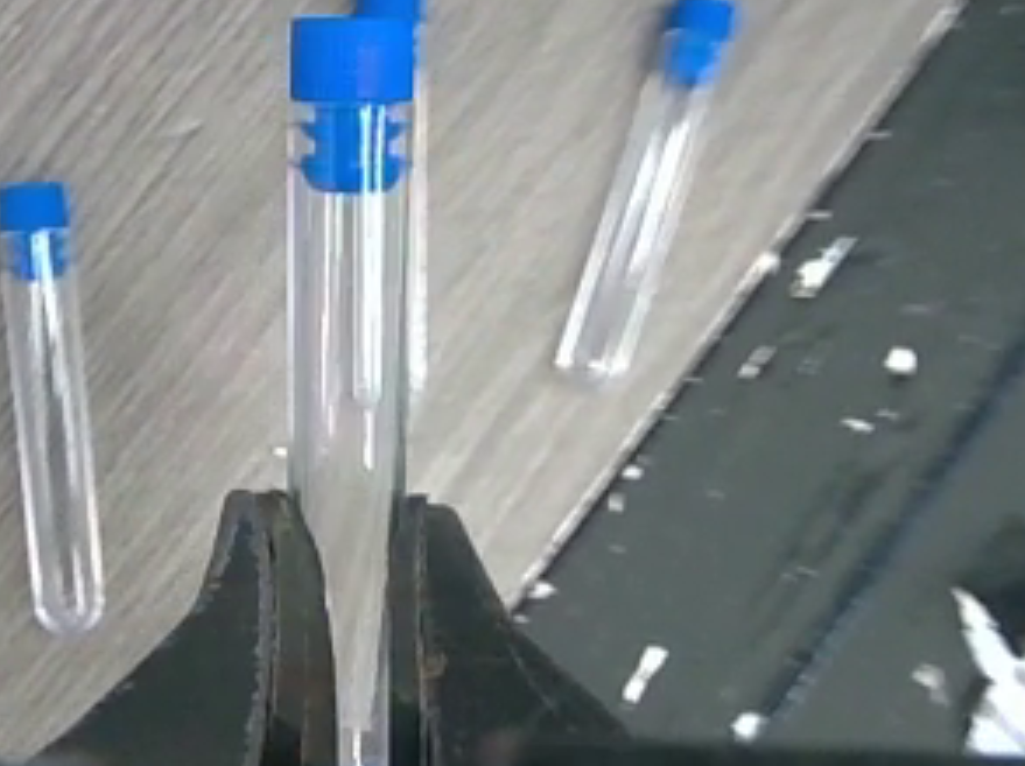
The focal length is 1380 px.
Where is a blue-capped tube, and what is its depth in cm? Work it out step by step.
Pixel: (29, 211)
Edges: (29, 182), (72, 631)
Apparent size = sqrt((72 - 29)^2 + (631 - 182)^2) = 451 px
Actual size ≈ 8.6 cm
Depth = focal length * actual size / apparent size = 1380 * 8.6 / 451 = 26.3 cm
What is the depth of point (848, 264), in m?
0.298
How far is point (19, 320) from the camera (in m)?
0.260
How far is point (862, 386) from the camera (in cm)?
30.0
